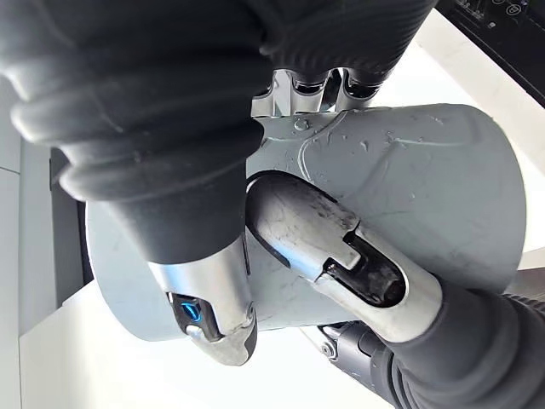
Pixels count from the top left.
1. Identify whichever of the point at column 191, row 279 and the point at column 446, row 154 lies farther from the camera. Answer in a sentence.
The point at column 446, row 154 is further away.
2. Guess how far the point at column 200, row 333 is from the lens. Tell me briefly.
Depth: 0.071 m.
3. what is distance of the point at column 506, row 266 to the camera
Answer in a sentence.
The camera is 0.086 m from the point at column 506, row 266.
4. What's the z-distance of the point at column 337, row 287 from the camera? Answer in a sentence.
I'd estimate 0.067 m.
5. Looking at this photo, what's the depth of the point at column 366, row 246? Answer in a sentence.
It's about 0.069 m away.
